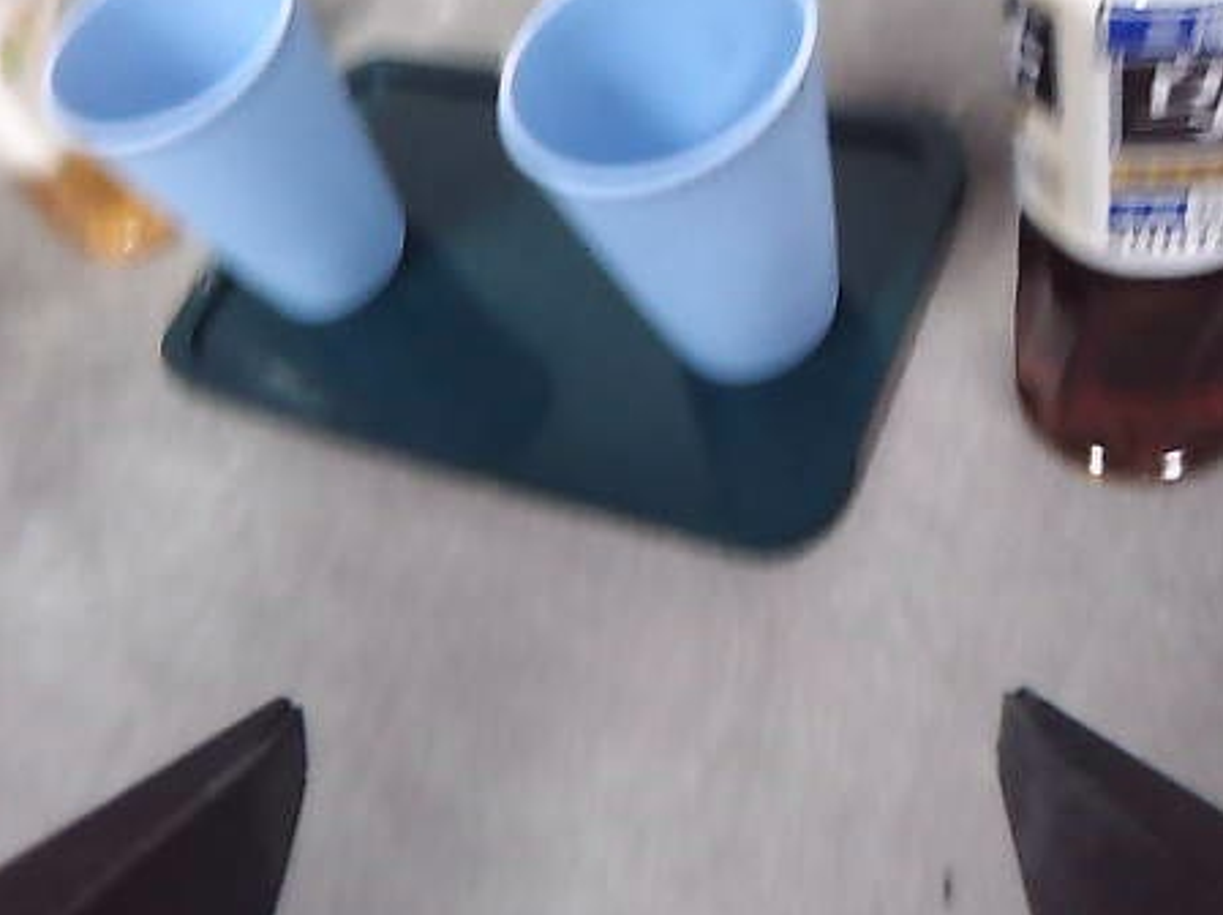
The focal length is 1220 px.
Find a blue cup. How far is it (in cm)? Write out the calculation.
Pixel: (189, 69)
Opposite edges: (128, 182), (344, 84)
Span in pixels = √((344 - 128)² + (182 - 84)²) = 237 px
Actual span ≈ 7.3 cm
Distance from the camera = focal length · actual span / span in pixels = 1220 · 7.3 / 237 = 37.6 cm
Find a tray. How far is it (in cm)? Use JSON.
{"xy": [499, 363], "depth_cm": 41.5}
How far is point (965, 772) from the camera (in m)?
0.31
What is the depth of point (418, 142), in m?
0.48
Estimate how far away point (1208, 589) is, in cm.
31.6
